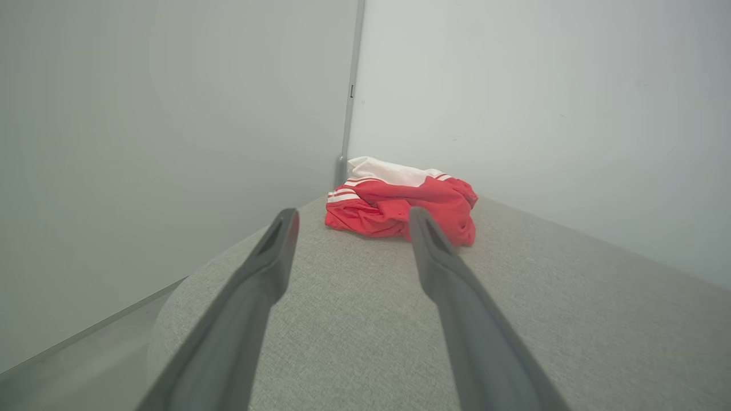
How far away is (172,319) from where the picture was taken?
259 mm

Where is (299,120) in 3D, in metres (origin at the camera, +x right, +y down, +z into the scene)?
(-0.168, -0.196, 0.729)

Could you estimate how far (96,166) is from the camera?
1.299ft

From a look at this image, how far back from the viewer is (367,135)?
35.89 inches

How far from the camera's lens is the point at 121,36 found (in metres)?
0.37

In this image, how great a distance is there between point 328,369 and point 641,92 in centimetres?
72.6

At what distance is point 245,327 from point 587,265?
426mm

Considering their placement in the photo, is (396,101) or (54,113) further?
(396,101)

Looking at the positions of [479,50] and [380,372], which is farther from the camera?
[479,50]

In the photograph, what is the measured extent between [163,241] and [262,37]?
1.466 ft

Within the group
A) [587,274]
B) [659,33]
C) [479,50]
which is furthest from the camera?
[479,50]

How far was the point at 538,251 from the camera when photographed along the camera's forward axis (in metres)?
0.36

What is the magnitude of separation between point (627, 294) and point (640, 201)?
40.3 centimetres

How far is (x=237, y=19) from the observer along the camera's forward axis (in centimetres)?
50.2

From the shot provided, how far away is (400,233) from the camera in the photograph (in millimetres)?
365

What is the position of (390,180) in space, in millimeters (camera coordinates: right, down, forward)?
(36, -21, 390)

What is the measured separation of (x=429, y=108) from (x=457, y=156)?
15.3cm

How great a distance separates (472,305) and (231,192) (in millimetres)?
651

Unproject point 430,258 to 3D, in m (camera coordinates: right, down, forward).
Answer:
(0.019, 0.018, 0.080)

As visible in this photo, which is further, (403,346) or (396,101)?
(396,101)

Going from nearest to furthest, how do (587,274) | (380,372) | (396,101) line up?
1. (380,372)
2. (587,274)
3. (396,101)

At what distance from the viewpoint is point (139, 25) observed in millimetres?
381

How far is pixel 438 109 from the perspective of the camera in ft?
2.48
